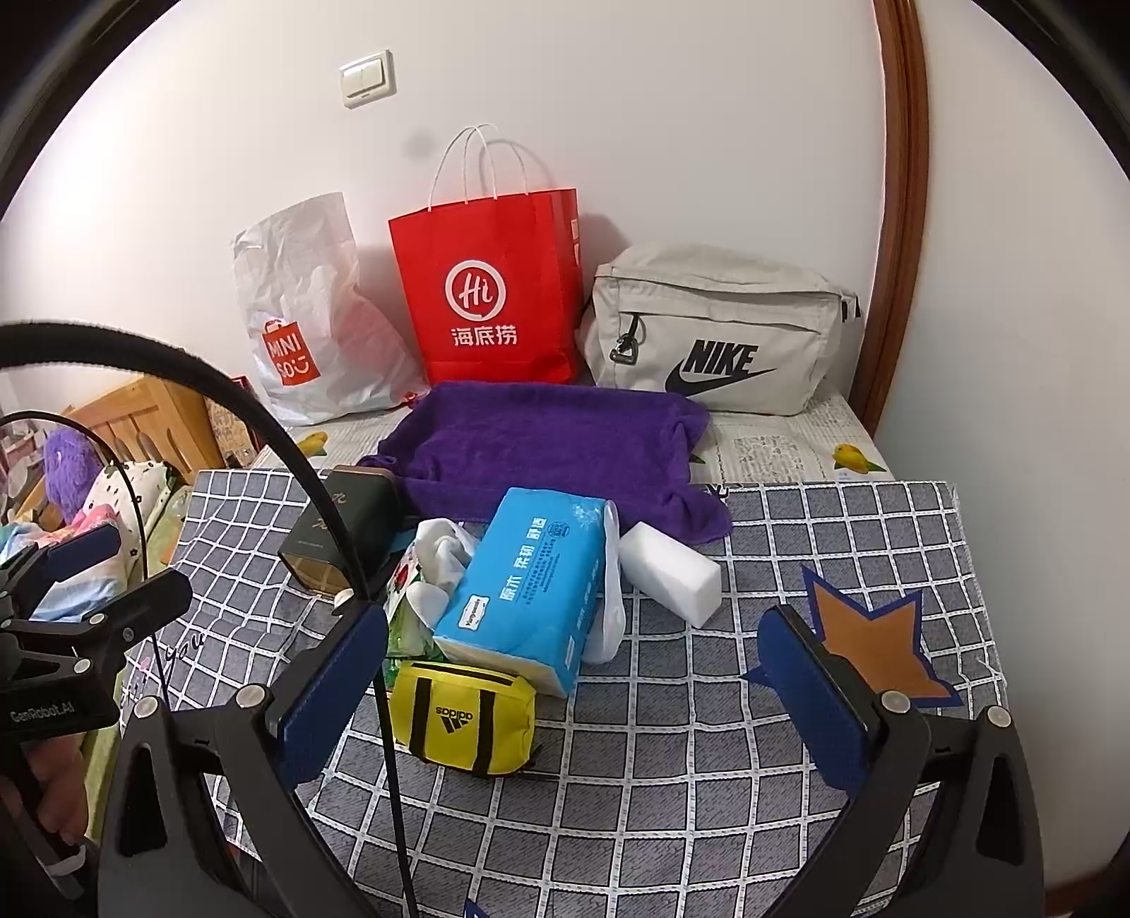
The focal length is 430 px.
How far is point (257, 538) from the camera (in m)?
0.416
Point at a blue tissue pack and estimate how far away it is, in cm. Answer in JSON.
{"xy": [520, 610], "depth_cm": 27.8}
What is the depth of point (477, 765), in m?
0.236
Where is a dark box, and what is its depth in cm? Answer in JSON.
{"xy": [366, 495], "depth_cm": 37.4}
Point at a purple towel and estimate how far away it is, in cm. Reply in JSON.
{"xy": [472, 441], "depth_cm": 52.1}
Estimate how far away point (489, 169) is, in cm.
49.8
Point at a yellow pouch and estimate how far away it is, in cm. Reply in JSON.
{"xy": [468, 718], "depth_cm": 25.3}
